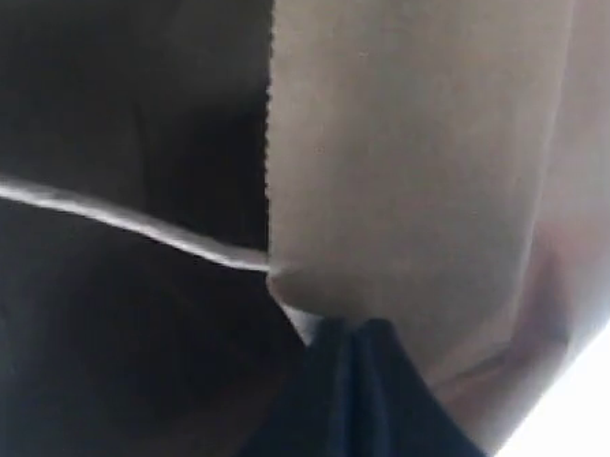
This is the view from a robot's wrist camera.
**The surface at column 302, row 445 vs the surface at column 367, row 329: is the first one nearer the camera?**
yep

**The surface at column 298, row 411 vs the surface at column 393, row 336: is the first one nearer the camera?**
yep

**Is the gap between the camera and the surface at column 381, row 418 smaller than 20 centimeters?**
yep

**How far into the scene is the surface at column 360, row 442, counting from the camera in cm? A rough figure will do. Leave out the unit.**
10

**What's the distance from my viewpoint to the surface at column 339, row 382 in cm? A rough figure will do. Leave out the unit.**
9

